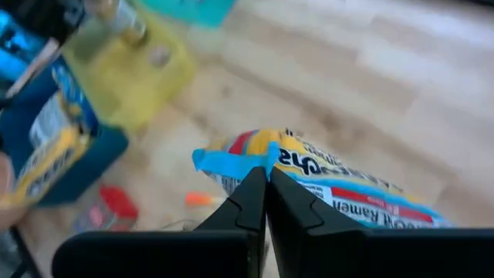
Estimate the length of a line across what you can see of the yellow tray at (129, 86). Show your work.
True size ≈ 20.7 cm
Opposite edges: (87, 97), (166, 30)
Size in pixels = √((166 − 87)² + (97 − 30)²) = 104 px
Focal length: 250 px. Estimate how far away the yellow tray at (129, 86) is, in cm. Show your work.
Distance from the camera = focal length × true size / size in pixels = 250 × 20.7 / 104 = 49.8 cm
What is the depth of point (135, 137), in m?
0.461
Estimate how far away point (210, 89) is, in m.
0.439
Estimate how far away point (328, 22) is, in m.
0.403
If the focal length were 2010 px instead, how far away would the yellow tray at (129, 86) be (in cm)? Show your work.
Distance from the camera = focal length × true size / size in pixels = 2010 × 20.7 / 104 = 400.1 cm
